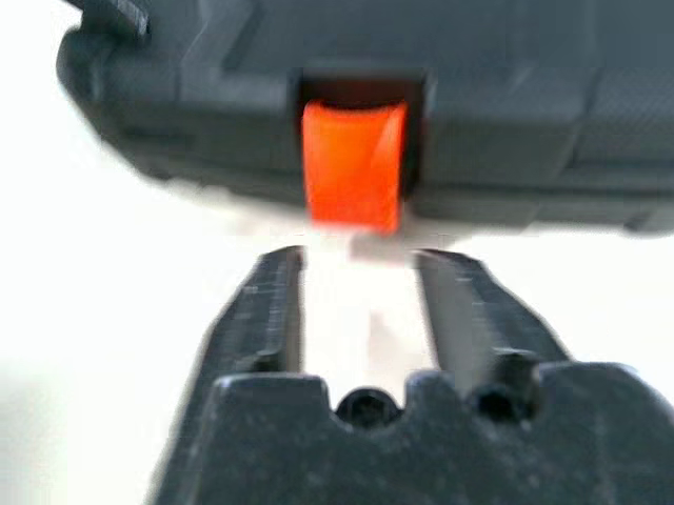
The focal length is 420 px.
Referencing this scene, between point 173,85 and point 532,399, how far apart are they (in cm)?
11.6

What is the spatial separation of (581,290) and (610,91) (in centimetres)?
6.1

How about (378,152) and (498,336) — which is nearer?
(498,336)

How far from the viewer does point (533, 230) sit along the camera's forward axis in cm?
14.2

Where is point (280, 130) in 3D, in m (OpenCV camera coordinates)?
(-0.015, -0.032, 0.114)

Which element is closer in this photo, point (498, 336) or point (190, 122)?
point (498, 336)

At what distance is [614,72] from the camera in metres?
0.100

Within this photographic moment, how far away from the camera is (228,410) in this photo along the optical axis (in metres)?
0.053

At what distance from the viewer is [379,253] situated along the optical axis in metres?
0.145

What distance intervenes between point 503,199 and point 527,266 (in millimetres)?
27

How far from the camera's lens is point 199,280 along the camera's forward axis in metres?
0.153

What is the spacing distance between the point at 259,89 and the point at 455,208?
70 millimetres

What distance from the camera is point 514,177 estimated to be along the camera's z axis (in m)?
0.116

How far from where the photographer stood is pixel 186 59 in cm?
11.8

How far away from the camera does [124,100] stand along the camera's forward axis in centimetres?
12.4

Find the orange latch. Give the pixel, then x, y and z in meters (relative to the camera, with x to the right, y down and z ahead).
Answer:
[353,179], at (0.005, -0.018, 0.109)

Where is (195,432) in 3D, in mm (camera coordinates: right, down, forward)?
(-19, 25, 55)

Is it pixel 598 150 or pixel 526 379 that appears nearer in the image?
pixel 526 379
